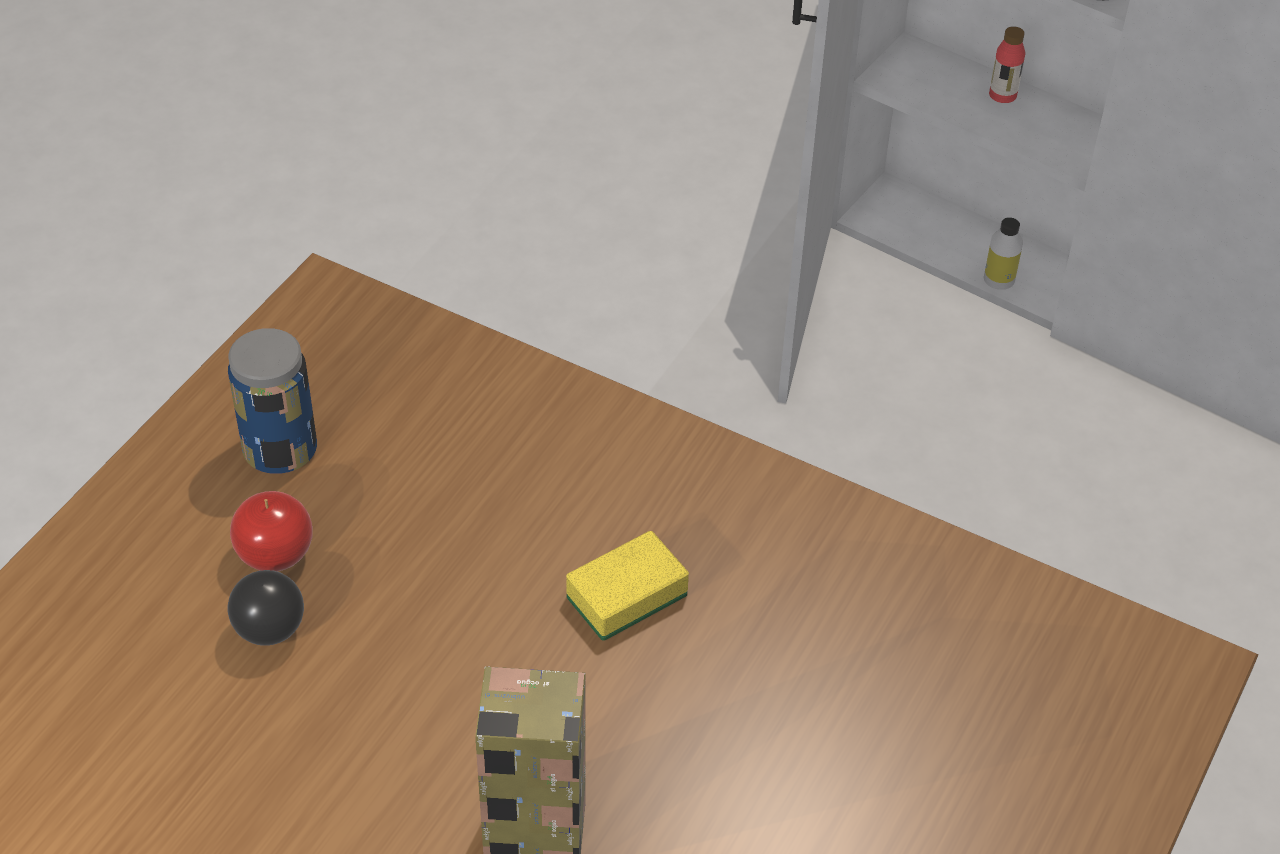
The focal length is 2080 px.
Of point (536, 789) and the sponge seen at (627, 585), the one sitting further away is the sponge seen at (627, 585).
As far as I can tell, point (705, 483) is 1.99 metres from the camera.
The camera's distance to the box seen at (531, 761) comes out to 1.59 metres.
